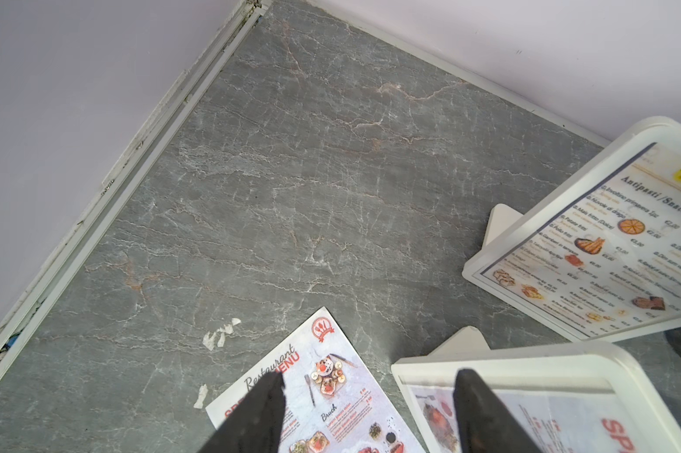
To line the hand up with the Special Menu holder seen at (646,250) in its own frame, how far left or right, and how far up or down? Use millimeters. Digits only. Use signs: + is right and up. (+222, -35)
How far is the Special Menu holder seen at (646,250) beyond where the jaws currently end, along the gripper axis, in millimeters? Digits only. 134
